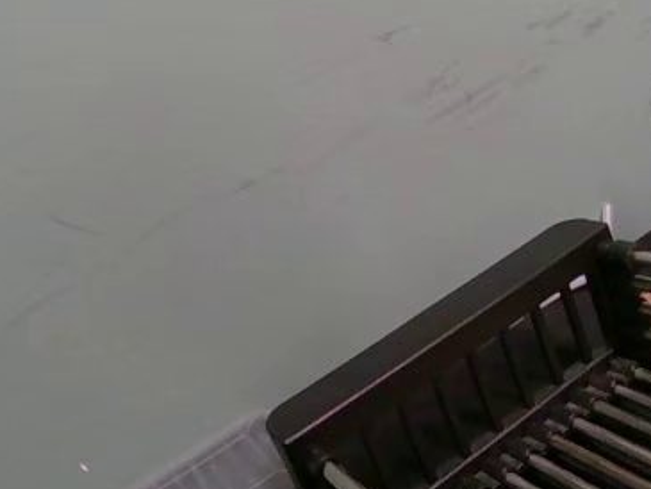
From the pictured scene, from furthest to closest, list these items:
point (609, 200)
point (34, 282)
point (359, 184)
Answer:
point (609, 200), point (359, 184), point (34, 282)

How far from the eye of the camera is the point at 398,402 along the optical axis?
37.3 cm

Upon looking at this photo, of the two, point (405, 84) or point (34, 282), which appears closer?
point (34, 282)

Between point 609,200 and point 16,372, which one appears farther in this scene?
point 609,200

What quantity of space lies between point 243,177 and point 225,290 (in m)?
0.068

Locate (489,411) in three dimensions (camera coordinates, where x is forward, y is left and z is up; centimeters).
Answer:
(40.0, -8.9, -9.0)

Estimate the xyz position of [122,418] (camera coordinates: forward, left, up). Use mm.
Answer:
(410, 118, -100)

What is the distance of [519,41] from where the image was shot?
0.492 m

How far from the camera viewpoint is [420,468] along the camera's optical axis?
1.253 ft

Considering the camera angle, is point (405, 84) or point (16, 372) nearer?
point (16, 372)

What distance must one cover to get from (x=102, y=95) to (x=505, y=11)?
0.279 metres

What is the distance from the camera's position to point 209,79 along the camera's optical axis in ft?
1.316

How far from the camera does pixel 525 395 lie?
1.341 ft

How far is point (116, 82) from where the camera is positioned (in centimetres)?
37.9

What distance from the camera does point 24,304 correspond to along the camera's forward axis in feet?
1.236

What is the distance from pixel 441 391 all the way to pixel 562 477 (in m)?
0.070

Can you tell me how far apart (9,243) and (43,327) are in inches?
1.96

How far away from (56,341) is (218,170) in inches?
5.19

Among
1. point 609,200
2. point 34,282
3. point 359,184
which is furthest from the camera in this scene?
point 609,200

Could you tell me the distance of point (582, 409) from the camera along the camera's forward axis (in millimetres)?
401

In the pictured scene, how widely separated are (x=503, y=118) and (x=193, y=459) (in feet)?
0.995

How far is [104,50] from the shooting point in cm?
37.3

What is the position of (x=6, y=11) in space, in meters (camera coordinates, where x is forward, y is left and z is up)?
(0.348, 0.165, 0.120)
